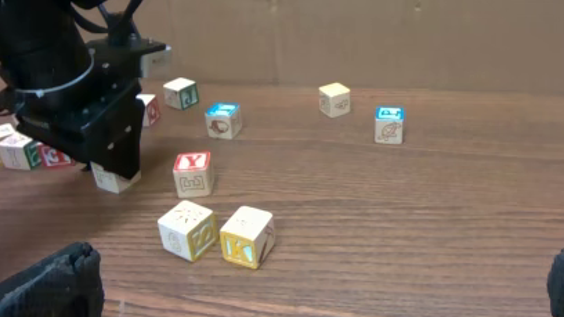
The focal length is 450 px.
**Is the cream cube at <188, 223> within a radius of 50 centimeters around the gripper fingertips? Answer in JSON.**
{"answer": true}

